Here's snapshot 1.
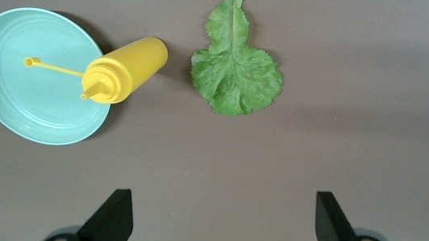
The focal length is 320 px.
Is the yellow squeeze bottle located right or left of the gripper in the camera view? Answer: Left.
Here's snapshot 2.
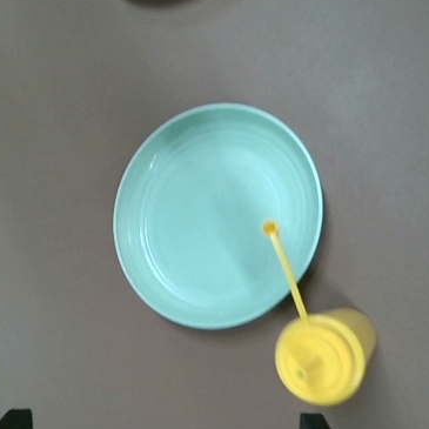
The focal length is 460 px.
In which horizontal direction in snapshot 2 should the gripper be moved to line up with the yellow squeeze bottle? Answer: Right.
